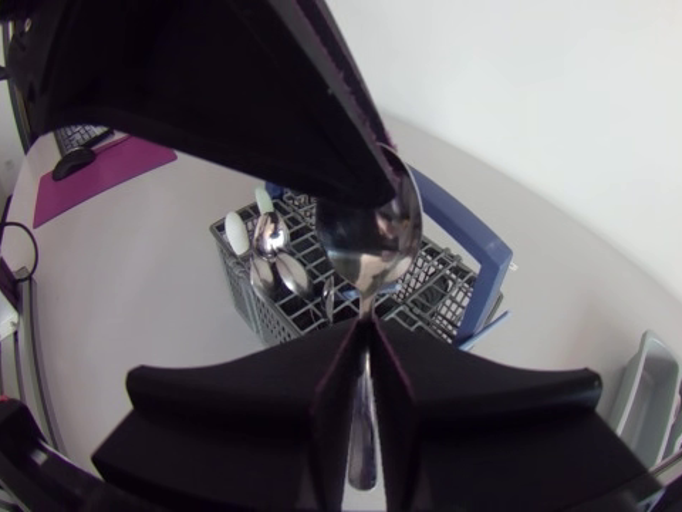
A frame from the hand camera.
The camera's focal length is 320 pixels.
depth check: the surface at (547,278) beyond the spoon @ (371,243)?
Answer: yes
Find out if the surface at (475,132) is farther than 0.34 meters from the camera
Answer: yes
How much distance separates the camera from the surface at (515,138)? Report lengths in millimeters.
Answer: roughly 594 millimeters
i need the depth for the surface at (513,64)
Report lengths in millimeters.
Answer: roughly 510 millimeters
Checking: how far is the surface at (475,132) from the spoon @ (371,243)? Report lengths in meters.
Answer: roughly 0.702 meters
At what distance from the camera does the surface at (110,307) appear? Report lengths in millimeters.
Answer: roughly 328 millimeters
